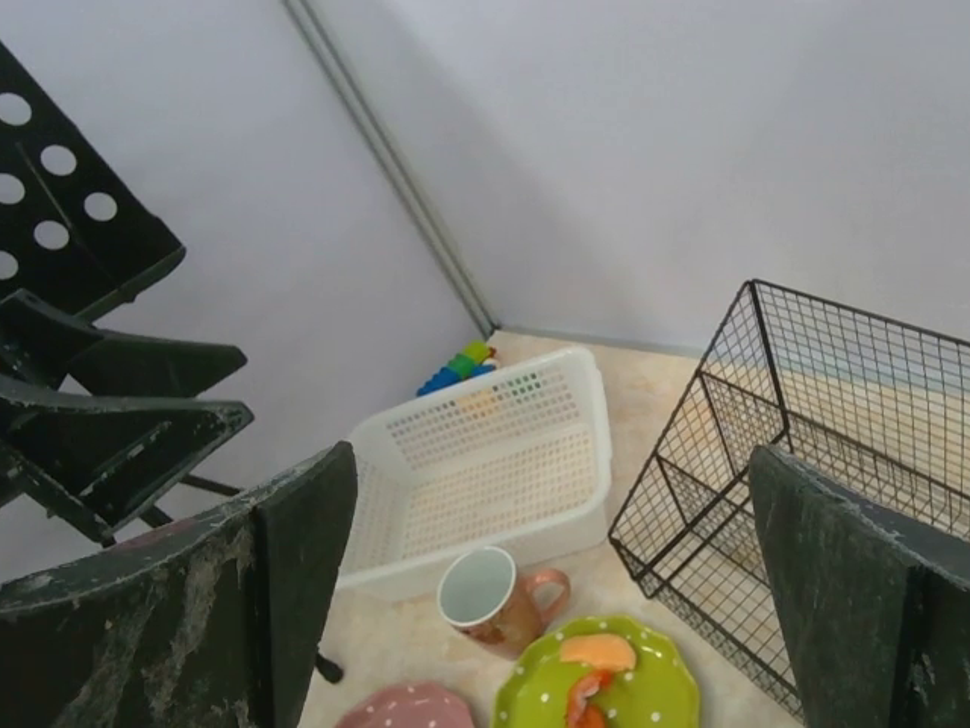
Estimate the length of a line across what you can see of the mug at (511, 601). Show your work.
Actual size ≈ 11.0 cm
Endpoints: (452, 564), (547, 625)
Apparent size = √((547 - 452)² + (625 - 564)²) = 113 px
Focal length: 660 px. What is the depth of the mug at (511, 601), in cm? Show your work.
Distance from the camera = focal length · actual size / apparent size = 660 · 11.0 / 113 = 64.2 cm
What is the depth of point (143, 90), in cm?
73.0
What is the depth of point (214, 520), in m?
0.10
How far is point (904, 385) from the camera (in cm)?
71.4
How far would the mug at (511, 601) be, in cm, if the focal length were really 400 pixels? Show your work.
Distance from the camera = focal length · actual size / apparent size = 400 · 11.0 / 113 = 38.9 cm
